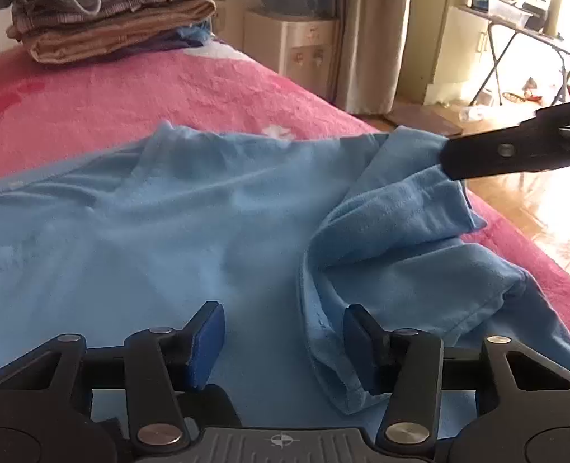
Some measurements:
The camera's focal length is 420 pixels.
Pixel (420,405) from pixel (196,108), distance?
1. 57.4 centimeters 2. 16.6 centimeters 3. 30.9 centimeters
3.
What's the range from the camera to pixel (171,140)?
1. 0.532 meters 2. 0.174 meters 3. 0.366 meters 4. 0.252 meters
4.
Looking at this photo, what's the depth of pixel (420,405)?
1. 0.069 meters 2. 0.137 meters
1.
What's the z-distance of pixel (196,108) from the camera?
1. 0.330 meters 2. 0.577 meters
1.
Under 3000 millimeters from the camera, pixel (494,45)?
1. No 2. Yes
2.
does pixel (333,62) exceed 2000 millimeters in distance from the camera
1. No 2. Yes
1.
